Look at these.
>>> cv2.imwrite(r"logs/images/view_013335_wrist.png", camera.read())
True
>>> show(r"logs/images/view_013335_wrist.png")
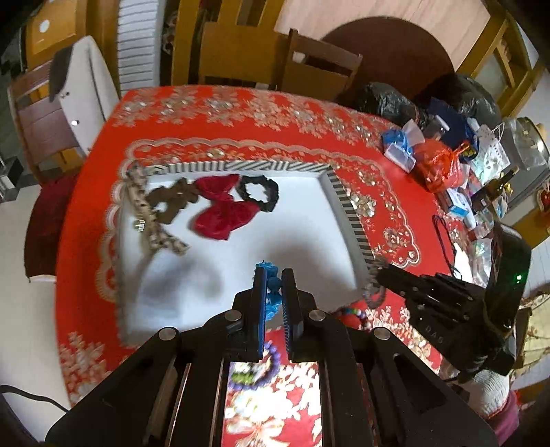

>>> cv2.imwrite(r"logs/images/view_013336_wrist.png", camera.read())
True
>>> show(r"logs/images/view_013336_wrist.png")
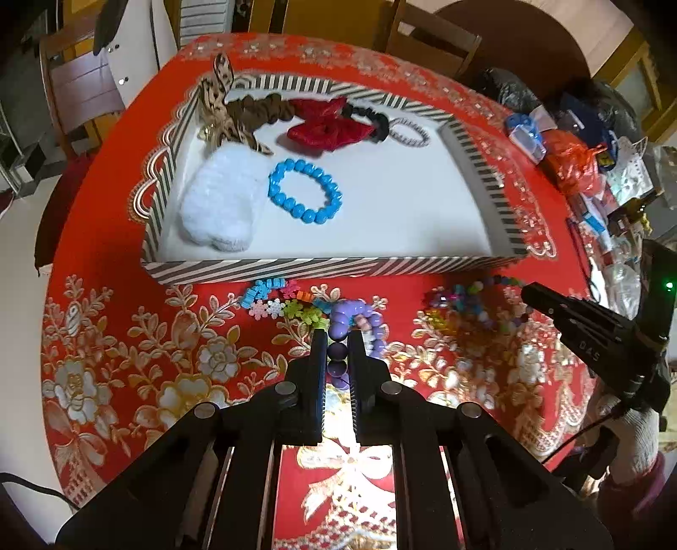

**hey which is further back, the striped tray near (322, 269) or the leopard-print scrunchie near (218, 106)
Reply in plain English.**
Between the leopard-print scrunchie near (218, 106) and the striped tray near (322, 269), the one that lies farther from the camera is the leopard-print scrunchie.

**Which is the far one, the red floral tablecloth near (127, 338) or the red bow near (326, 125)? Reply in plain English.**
Ranking the red floral tablecloth near (127, 338) and the red bow near (326, 125) by depth, the farther comes out as the red bow.

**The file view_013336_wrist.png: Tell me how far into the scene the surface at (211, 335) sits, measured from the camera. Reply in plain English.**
Looking through the camera, the surface at (211, 335) is about 5.9 in away.

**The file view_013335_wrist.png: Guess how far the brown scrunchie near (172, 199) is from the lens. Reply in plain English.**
The brown scrunchie near (172, 199) is at a depth of 10.0 in.

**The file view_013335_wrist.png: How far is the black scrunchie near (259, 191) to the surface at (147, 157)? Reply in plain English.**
The black scrunchie near (259, 191) and the surface at (147, 157) sit about 7.8 in from each other.

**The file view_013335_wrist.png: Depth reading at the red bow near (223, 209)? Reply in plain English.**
Along the camera's viewing axis, the red bow near (223, 209) is 10.4 in out.

